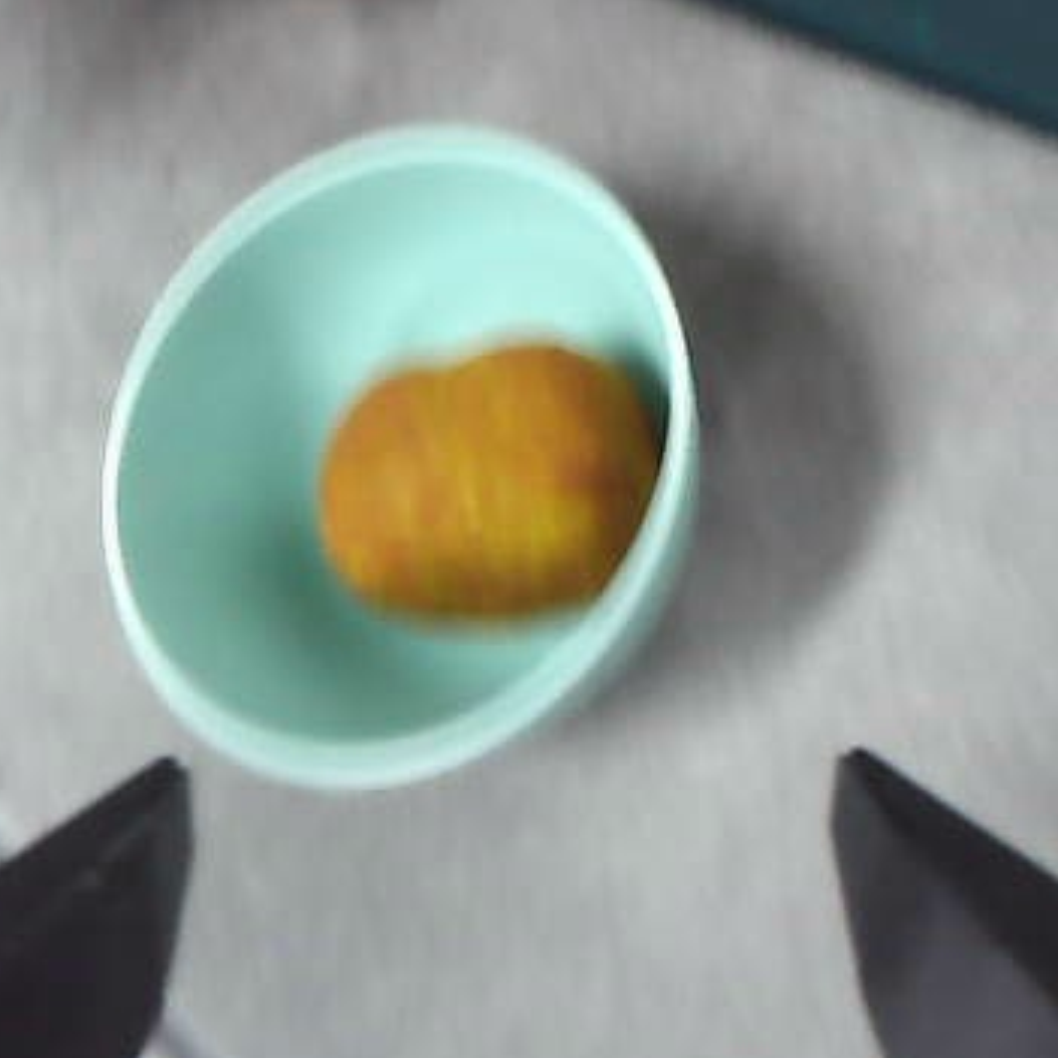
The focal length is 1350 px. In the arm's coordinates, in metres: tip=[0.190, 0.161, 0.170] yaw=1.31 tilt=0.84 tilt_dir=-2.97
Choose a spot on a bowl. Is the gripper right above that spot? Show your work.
Bowl: pixel (197, 538)
Where the gripper would land: (845, 901)
Offset right in the image ~ -0.119 m
Offset up in the image ~ 0.072 m
Image right, in the arm's axes = (cos(yaw), sin(yaw)) = (cos(1.31), sin(1.31)) = (0.258, 0.966)
Image up, in the arm's axes = (-sin(yaw), cos(yaw)) = (-0.966, 0.258)
Move = offset right * image right + offset up * image up = -0.119 * (0.258, 0.966) + 0.072 * (-0.966, 0.258) = (-0.100, -0.096) m
Goal = tip + move = (0.190, 0.161) + (-0.100, -0.096) = (0.090, 0.065) m
Distance to move = sqrt((-0.100)**2 + (-0.096)**2) = 0.139 m
Lined up (within 0.02 m)? 0.139 >= 0.02, so no
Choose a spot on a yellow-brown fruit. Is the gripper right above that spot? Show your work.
Yellow-brown fruit: pixel (489, 480)
Where the gripper would land: (845, 901)
Offset right in the image ~ -0.046 m
Offset up in the image ~ 0.069 m
Image right, in the arm's axes = (cos(yaw), sin(yaw)) = (cos(1.31), sin(1.31)) = (0.258, 0.966)
Image up, in the arm's axes = (-sin(yaw), cos(yaw)) = (-0.966, 0.258)
Move = offset right * image right + offset up * image up = -0.046 * (0.258, 0.966) + 0.069 * (-0.966, 0.258) = (-0.079, -0.027) m
Goal = tip + move = (0.190, 0.161) + (-0.079, -0.027) = (0.111, 0.134) m
Distance to move = sqrt((-0.079)**2 + (-0.027)**2) = 0.083 m
Lined up (within 0.02 m)? 0.083 >= 0.02, so no
